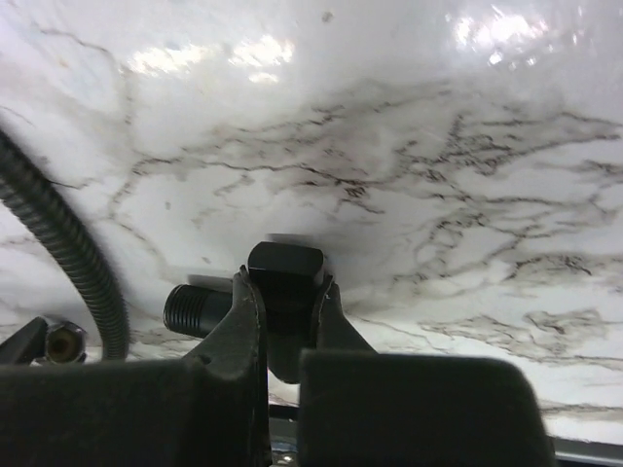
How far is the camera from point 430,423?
0.030 meters

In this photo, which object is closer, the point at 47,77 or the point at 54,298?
the point at 47,77

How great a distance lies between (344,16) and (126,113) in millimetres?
67

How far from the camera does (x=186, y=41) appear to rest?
0.091 m

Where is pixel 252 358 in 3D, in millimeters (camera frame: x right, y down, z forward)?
(-12, 24, 74)

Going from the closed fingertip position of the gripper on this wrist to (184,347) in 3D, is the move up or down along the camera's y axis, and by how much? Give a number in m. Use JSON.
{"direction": "down", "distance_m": 0.044}

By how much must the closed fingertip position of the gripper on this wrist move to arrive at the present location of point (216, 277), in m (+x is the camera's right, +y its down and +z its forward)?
(-0.035, -0.002, 0.012)

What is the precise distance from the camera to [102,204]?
138mm

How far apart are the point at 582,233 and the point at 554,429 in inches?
6.59

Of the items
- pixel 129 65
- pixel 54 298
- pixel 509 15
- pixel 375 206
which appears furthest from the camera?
pixel 54 298

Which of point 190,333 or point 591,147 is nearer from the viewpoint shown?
point 591,147

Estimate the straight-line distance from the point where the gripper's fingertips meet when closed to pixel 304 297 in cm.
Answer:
3.1

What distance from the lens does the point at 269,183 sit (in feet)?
0.392

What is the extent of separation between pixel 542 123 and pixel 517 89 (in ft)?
0.038

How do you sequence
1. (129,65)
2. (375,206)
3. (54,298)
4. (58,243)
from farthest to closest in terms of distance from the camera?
(54,298) → (58,243) → (375,206) → (129,65)

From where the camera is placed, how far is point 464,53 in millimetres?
84

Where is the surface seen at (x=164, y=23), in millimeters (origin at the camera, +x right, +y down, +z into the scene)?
(-35, -50, 89)

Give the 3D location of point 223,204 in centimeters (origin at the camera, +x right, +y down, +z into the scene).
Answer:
(-3.1, -1.0, 12.9)

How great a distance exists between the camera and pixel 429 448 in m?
0.029

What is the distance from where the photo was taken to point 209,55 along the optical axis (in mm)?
93

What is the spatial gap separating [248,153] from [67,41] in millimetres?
52

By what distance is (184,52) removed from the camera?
9.3 cm

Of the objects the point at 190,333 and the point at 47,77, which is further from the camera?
the point at 190,333

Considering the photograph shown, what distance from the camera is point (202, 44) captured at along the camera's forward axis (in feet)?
0.298

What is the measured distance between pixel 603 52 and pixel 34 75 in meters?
0.140

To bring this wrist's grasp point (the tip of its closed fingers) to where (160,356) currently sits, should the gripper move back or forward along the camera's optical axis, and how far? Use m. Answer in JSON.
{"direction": "forward", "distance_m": 0.083}

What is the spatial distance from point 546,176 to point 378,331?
0.098m
